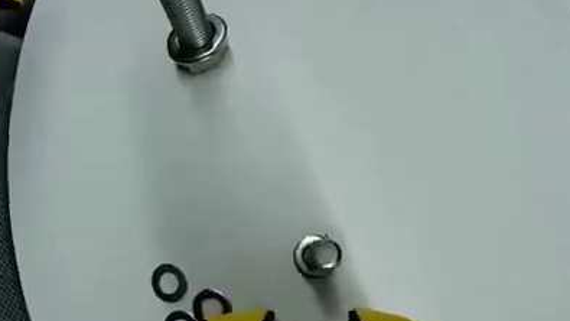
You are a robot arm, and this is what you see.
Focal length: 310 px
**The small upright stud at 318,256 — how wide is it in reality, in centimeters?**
Approximately 2.2 centimeters.

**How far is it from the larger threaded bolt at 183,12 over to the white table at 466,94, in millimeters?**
About 168 millimeters.

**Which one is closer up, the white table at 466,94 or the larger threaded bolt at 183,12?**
The larger threaded bolt, I think.

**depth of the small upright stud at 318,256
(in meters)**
About 0.139 meters.

